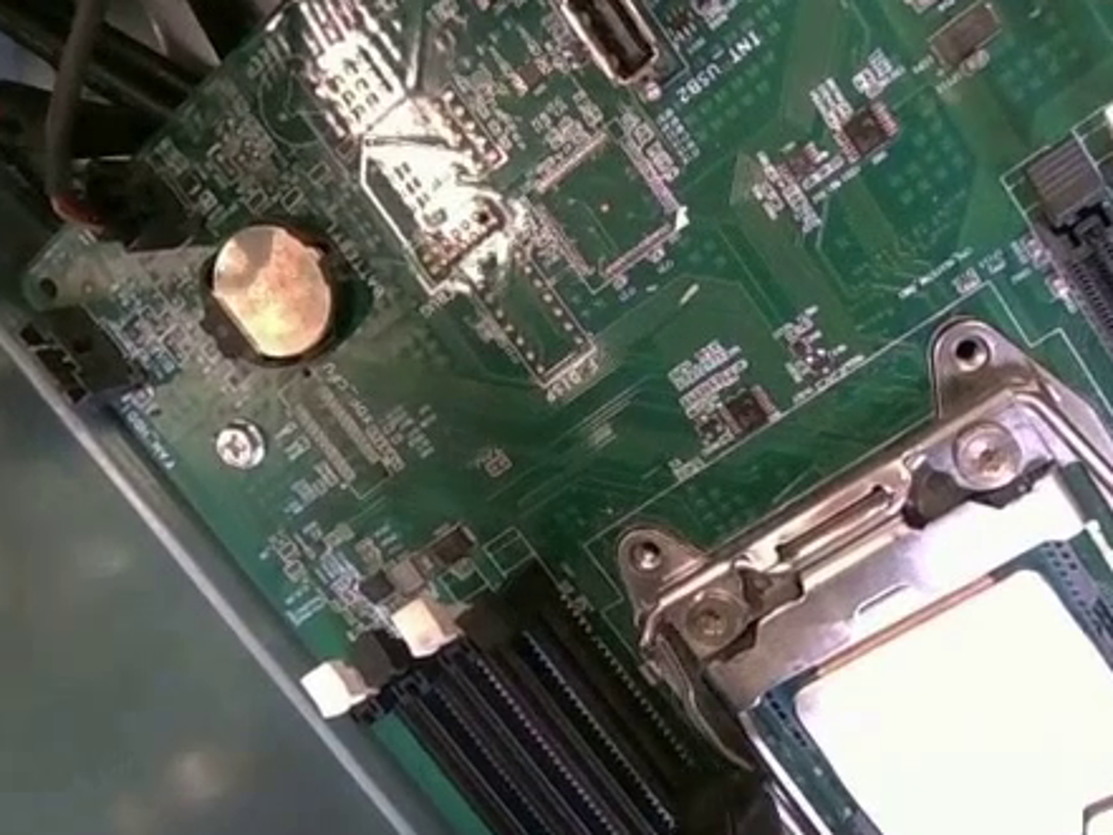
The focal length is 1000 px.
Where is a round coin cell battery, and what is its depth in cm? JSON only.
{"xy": [273, 288], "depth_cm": 14.8}
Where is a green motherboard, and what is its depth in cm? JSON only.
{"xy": [793, 230], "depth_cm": 13.6}
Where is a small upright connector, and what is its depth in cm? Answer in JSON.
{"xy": [609, 21], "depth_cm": 12.1}
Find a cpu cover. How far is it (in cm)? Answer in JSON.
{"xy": [841, 571], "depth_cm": 14.3}
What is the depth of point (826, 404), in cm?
14.3
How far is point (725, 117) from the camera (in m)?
0.133
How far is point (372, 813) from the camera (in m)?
0.171
